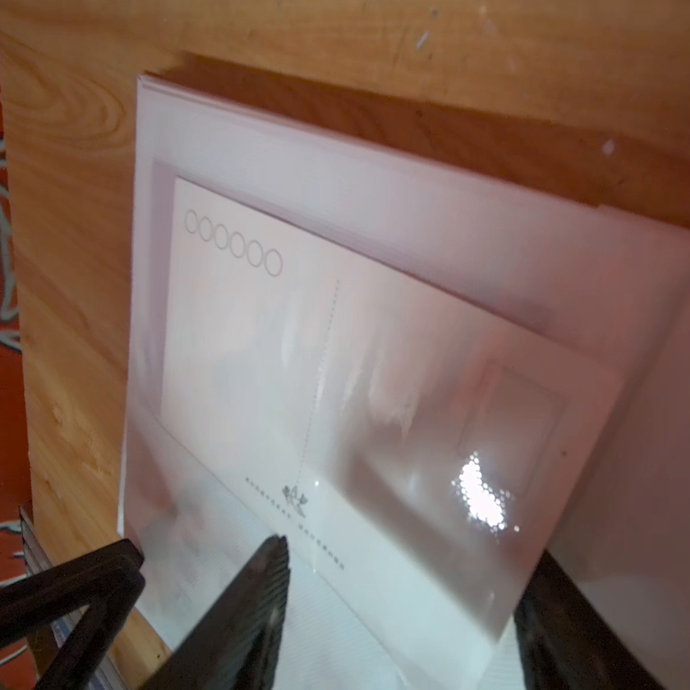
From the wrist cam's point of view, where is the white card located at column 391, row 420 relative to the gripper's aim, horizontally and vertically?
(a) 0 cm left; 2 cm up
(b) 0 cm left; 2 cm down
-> a
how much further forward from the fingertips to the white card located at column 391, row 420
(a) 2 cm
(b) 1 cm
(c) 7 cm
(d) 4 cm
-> a
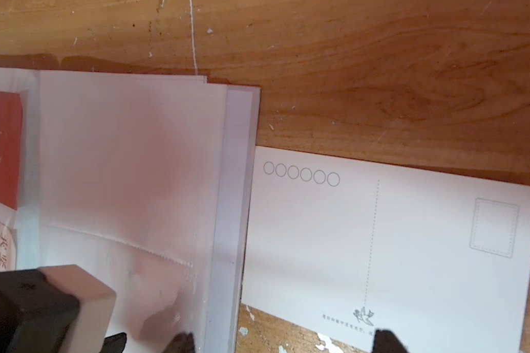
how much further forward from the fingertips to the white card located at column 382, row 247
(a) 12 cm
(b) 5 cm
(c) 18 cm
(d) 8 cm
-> d
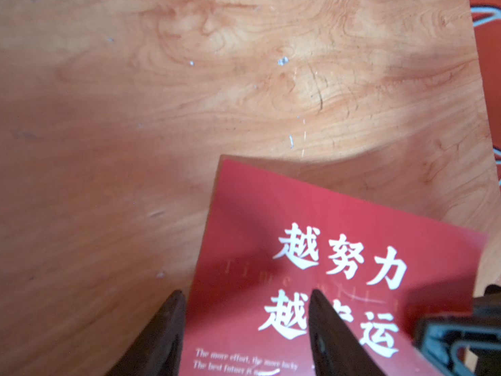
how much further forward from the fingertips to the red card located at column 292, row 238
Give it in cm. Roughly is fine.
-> 3 cm
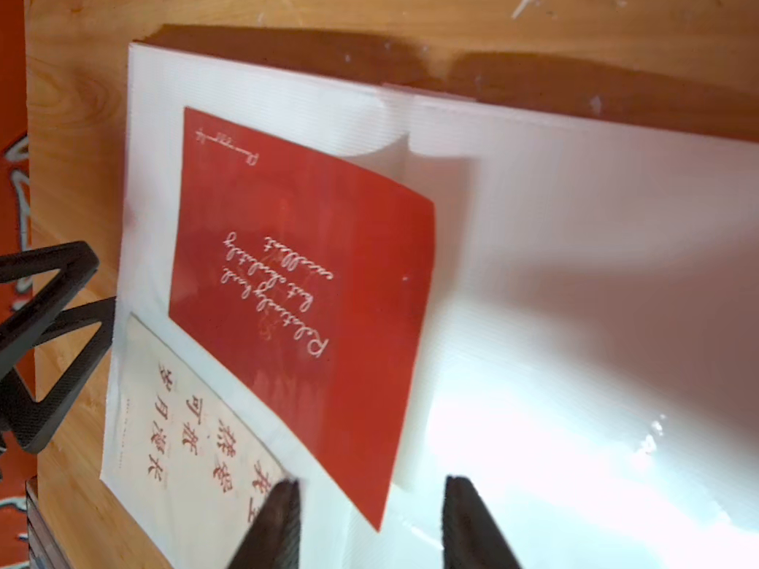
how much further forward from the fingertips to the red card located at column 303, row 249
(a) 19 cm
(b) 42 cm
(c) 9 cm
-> c
